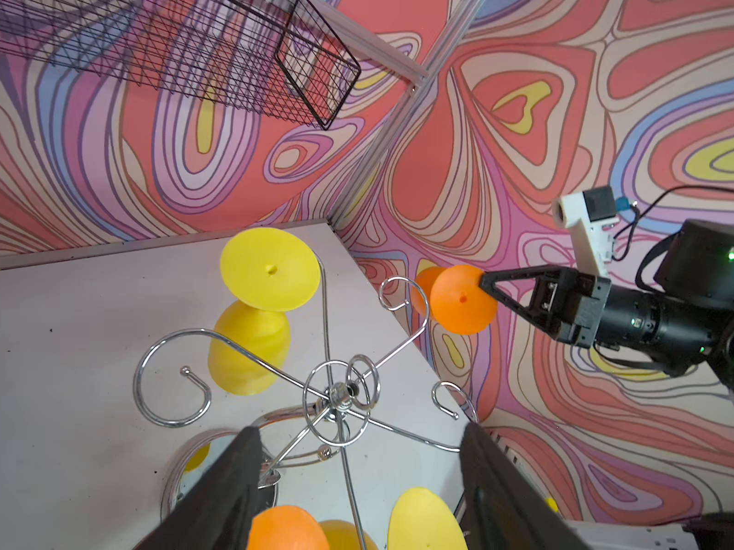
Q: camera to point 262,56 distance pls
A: 48.5 cm
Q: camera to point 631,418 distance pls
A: 64.4 cm
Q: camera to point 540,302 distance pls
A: 33.9 cm
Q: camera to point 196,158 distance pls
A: 54.3 cm
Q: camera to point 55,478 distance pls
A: 34.1 cm
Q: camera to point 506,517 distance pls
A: 7.0 cm
